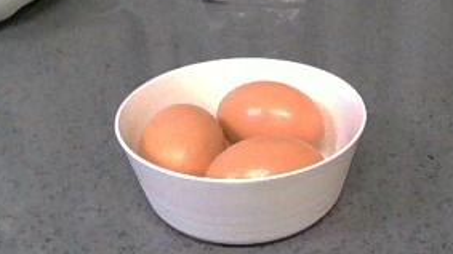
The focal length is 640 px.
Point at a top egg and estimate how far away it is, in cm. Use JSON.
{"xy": [264, 107], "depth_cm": 32.4}
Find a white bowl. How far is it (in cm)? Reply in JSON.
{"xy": [229, 211], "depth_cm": 26.8}
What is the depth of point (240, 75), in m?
0.349
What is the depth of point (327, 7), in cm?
57.3
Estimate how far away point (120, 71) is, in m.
0.454
